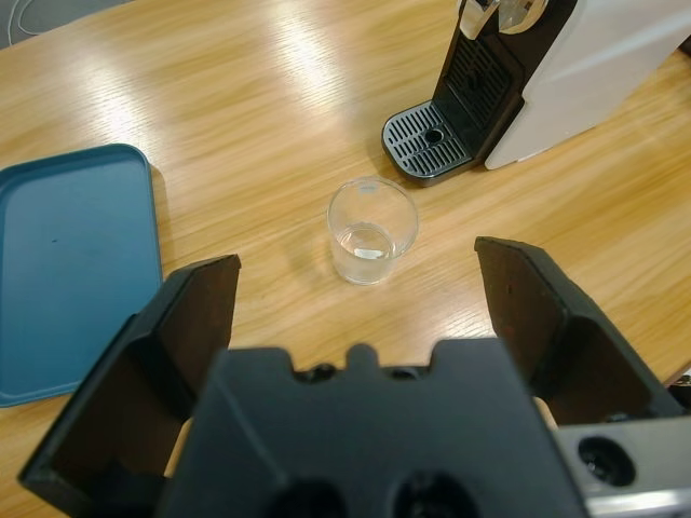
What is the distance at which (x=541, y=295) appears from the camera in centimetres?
8.4

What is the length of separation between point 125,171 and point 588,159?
509 mm

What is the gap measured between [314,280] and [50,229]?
26.3 centimetres

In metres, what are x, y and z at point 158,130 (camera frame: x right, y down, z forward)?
(-0.213, -0.164, 0.350)

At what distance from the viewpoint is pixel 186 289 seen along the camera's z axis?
0.290 feet

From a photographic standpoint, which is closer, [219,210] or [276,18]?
[219,210]

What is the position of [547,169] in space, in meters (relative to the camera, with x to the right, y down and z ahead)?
(0.220, -0.124, 0.361)

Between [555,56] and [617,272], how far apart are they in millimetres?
231

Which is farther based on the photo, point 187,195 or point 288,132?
point 288,132

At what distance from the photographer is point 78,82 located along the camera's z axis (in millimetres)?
362

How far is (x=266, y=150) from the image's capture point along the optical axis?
0.35 metres

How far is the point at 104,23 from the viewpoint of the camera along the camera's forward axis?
0.39 m

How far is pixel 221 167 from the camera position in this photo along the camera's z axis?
34.1cm

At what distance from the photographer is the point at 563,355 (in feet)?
0.26

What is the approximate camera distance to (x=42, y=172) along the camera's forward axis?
32.3 centimetres

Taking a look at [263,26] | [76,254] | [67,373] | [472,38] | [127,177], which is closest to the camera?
[472,38]

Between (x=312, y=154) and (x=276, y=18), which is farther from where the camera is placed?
(x=276, y=18)

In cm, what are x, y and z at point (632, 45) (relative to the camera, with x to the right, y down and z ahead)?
(22.0, -18.4, 24.2)

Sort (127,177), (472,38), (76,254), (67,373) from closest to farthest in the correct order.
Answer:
(472,38) < (67,373) < (76,254) < (127,177)

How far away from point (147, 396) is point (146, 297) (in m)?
0.26

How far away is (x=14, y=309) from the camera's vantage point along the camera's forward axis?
285 mm

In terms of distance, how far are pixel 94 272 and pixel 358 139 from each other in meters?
0.30

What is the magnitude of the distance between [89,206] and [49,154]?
0.09m
